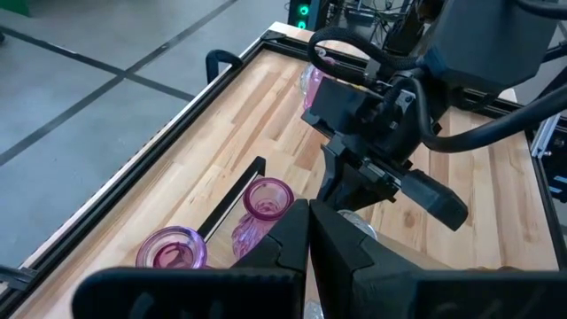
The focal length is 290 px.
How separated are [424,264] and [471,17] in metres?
0.244

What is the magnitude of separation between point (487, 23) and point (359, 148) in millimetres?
123

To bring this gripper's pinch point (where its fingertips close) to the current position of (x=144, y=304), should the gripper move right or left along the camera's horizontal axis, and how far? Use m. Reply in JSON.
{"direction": "left", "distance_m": 0.028}

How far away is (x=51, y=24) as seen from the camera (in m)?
2.437

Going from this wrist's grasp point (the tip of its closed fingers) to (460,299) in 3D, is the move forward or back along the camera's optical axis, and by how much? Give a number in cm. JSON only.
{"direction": "back", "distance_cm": 7.4}

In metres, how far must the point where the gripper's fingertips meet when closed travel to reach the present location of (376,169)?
0.153

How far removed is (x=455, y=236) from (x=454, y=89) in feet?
1.208

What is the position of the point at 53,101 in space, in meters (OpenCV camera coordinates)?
(-1.510, -0.393, 1.848)

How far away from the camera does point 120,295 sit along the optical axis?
0.115 feet

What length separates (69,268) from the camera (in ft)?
1.325

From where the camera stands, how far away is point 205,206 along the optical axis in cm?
49.2

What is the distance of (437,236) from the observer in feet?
1.631

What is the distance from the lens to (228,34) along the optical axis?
2657 millimetres

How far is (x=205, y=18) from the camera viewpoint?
2.816 meters

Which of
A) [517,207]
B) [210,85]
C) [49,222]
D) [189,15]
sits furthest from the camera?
[189,15]

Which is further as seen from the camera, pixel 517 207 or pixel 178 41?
pixel 178 41

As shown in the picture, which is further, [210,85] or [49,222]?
[49,222]

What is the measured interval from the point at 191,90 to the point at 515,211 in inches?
77.87

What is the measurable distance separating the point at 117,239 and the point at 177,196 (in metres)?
0.111

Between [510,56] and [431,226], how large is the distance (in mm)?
404

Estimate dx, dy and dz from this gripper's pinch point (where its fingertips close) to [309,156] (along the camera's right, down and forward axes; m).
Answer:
(0.040, -0.030, 0.481)

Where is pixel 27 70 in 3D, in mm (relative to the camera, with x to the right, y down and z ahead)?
(-1831, -650, 2020)

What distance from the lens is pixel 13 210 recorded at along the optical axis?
1.347m

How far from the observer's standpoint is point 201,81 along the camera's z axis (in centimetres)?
214.6

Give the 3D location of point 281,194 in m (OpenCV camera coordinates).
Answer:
(-0.003, 0.024, 0.215)

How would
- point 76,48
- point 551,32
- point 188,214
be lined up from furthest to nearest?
1. point 76,48
2. point 188,214
3. point 551,32

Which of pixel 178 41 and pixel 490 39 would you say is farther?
pixel 178 41
